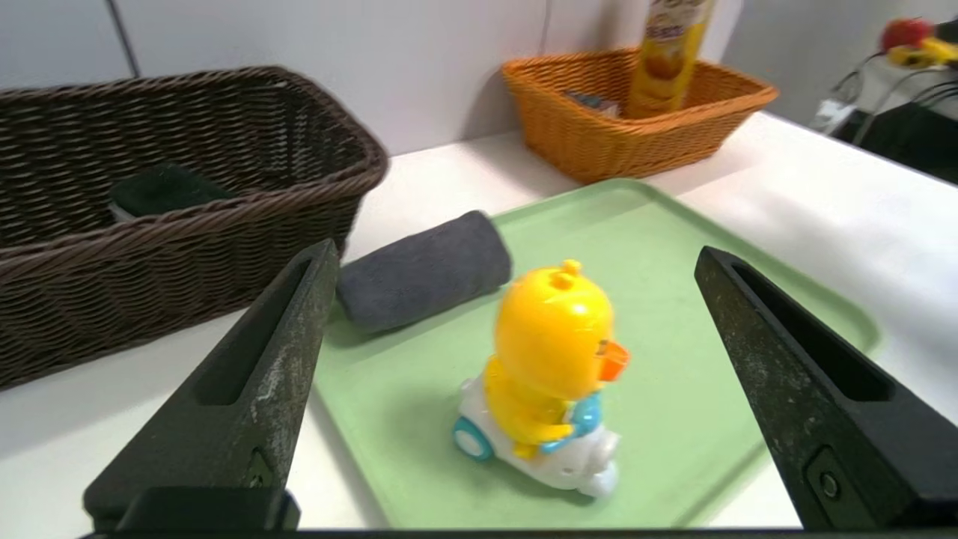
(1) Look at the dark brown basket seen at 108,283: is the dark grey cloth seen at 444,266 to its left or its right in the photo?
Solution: right
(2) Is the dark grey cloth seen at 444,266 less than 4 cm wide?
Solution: No
